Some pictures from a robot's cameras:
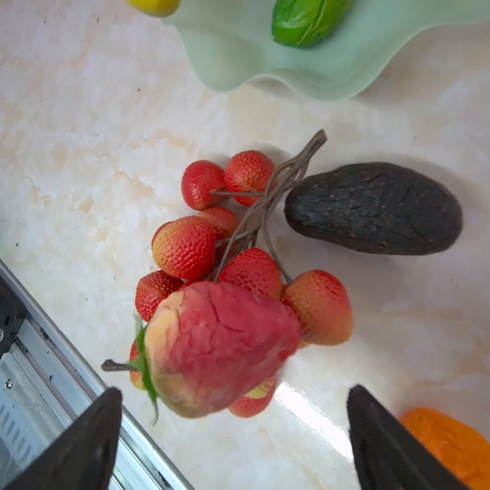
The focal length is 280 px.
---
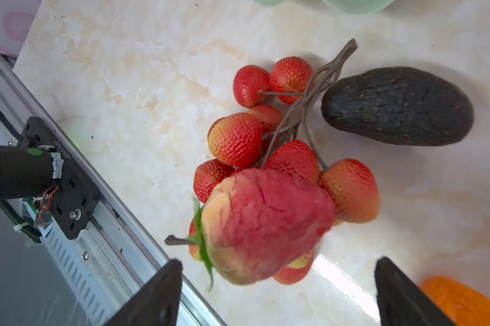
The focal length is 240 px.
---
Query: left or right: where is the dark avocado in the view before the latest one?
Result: Right.
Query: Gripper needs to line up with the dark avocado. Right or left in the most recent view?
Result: Right.
